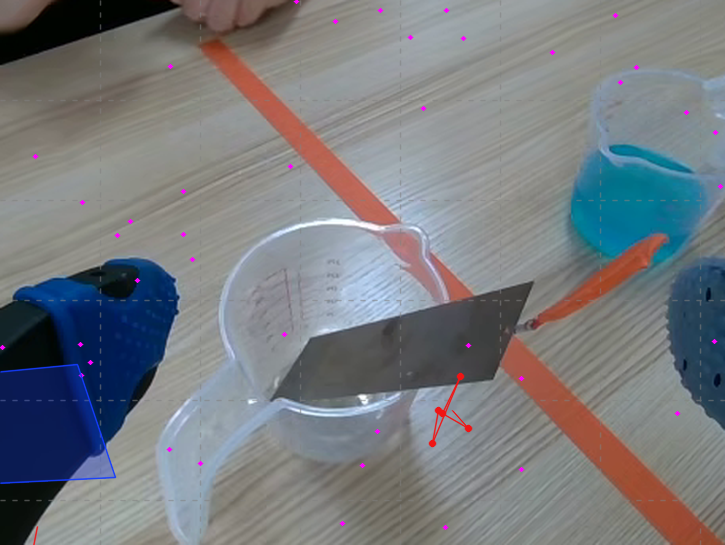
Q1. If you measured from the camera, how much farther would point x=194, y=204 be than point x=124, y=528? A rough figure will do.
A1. 121 mm

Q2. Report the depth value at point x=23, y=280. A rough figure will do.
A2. 365 mm

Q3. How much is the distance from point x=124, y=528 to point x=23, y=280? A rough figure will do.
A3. 165 mm

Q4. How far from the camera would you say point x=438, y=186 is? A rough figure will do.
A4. 418 mm

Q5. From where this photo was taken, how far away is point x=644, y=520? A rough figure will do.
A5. 288 mm

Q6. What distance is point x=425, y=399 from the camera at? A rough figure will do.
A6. 324 mm

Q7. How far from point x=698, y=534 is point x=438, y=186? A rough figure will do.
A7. 246 mm

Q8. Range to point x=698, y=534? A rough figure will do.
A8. 285 mm

